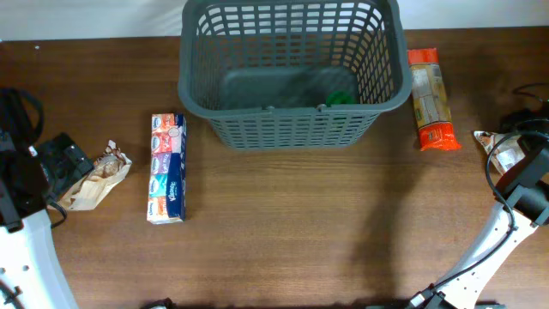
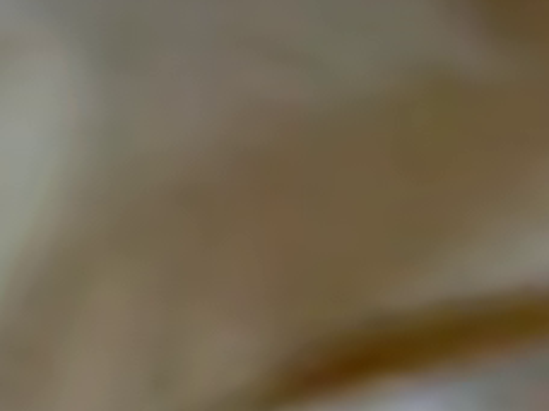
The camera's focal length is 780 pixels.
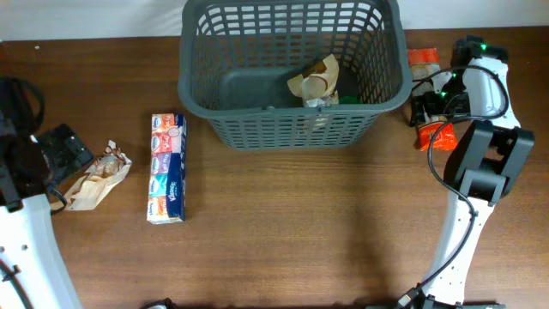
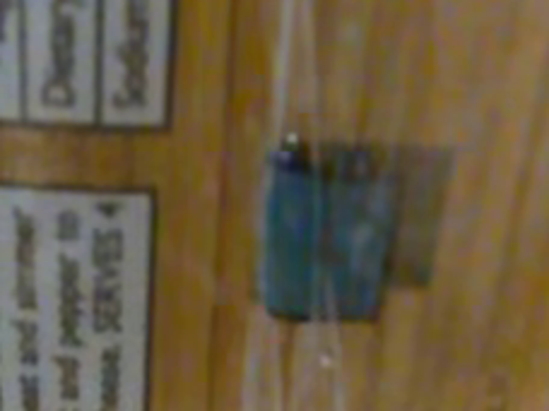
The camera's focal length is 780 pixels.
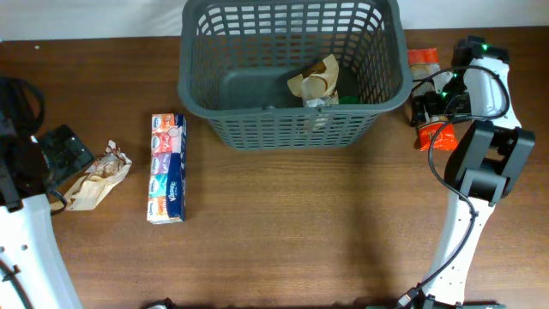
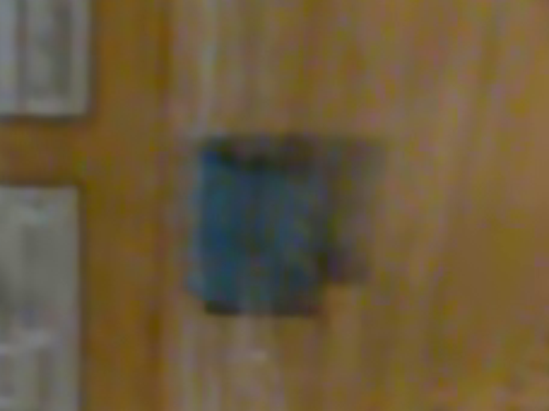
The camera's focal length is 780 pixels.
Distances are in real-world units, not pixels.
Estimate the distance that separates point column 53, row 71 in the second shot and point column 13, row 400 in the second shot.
2.4 centimeters

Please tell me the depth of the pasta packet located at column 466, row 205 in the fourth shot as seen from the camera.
4.1 centimeters

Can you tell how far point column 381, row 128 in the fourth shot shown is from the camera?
3.9 centimeters

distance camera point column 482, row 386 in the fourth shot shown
4.6 centimeters

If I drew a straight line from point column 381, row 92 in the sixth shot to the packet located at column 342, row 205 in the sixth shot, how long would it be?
0.6 centimeters

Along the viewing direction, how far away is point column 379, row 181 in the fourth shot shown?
3.9 centimeters

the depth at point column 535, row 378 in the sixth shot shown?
4.7 centimeters

